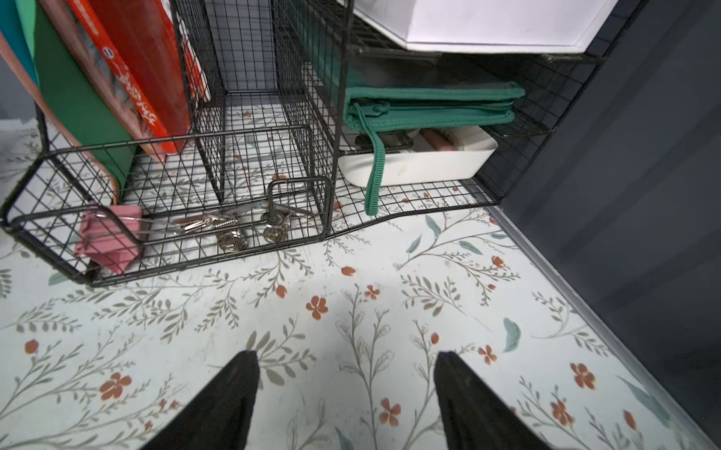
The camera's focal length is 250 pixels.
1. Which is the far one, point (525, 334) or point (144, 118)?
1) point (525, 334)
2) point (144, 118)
2
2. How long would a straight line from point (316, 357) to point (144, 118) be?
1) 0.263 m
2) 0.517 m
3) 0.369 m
1
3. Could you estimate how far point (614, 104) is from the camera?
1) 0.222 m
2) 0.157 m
1
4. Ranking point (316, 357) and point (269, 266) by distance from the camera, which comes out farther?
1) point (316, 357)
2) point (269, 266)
2
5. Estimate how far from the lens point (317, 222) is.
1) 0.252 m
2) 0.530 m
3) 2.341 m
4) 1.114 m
1
